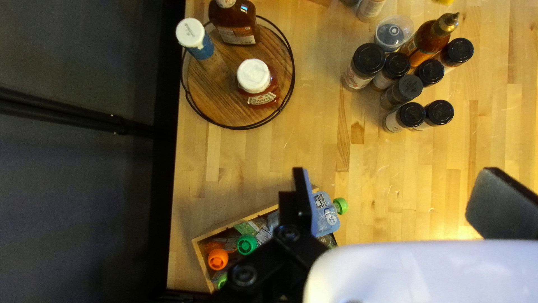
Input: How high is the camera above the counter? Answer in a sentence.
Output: It's 25.2 in up.
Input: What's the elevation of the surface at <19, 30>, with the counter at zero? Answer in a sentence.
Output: It's 8.5 in up.
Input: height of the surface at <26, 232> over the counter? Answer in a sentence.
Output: Its height is 7.6 in.
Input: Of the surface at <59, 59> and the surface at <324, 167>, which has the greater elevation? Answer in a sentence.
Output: It's the surface at <59, 59>.
